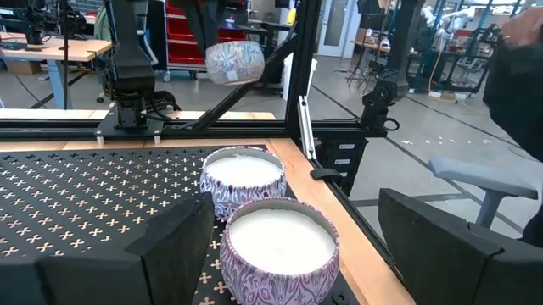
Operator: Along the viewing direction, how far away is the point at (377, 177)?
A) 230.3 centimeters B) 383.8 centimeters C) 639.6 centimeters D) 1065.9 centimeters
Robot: A
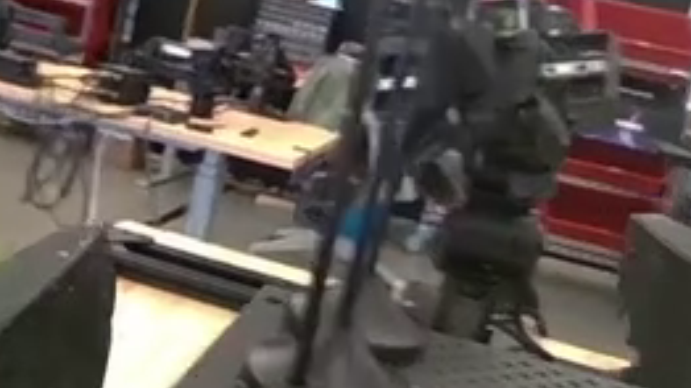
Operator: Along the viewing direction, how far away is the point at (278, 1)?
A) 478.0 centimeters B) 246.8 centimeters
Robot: A
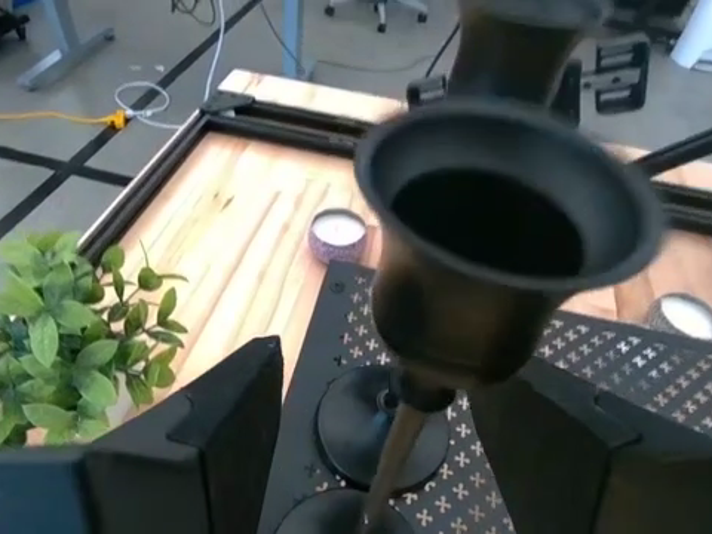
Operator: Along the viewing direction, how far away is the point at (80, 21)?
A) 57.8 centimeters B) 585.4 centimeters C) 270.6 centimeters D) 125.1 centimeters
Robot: C
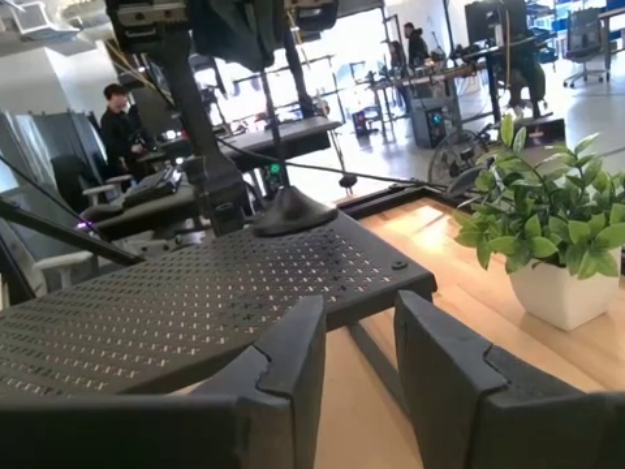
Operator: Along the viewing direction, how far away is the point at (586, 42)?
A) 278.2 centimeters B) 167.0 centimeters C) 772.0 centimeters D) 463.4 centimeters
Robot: D
